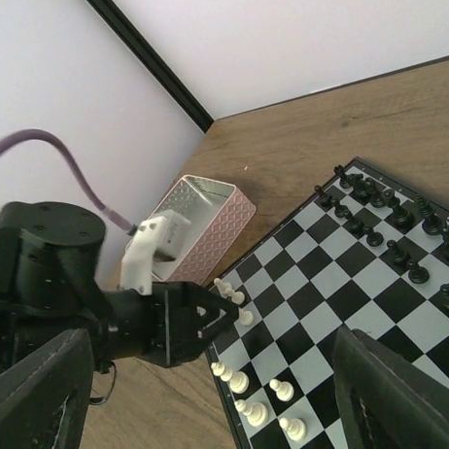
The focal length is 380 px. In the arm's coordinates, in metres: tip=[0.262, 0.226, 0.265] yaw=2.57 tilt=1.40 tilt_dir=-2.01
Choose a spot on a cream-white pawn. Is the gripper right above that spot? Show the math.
Cream-white pawn: pixel (257, 412)
Spot straight below the gripper: below the image
Gap right in the image ≈ -0.123 m
Gap up in the image ≈ 0.102 m
Image right, in the arm's axes = (cos(yaw), sin(yaw)) = (cos(2.57), sin(2.57)) = (-0.841, 0.541)
Image up, in the arm's axes = (-sin(yaw), cos(yaw)) = (-0.541, -0.841)
Move = gap right × image right + gap up × image up = -0.123 × (-0.841, 0.541) + 0.102 × (-0.541, -0.841) = (0.048, -0.152) m
Goal = tip + move = (0.262, 0.226) + (0.048, -0.152) = (0.310, 0.074) m
Distance to move = √(0.048² + (-0.152)²) = 0.159 m
Lined up (within 0.02 m)? 0.159 ≥ 0.02, so no
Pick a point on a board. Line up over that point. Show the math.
Board: pixel (312, 279)
Spot straight below the gripper: below the image
Gap right in the image ≈ -0.045 m
Gap up in the image ≈ 0.218 m
Image right, in the arm's axes = (cos(yaw), sin(yaw)) = (cos(2.57), sin(2.57)) = (-0.841, 0.541)
Image up, in the arm's axes = (-sin(yaw), cos(yaw)) = (-0.541, -0.841)
Move = gap right × image right + gap up × image up = -0.045 × (-0.841, 0.541) + 0.218 × (-0.541, -0.841) = (-0.080, -0.208) m
Goal = tip + move = (0.262, 0.226) + (-0.080, -0.208) = (0.182, 0.018) m
Distance to move = √((-0.080)² + (-0.208)²) = 0.223 m
Lined up already (within 0.02 m)? 0.223 ≥ 0.02, so no
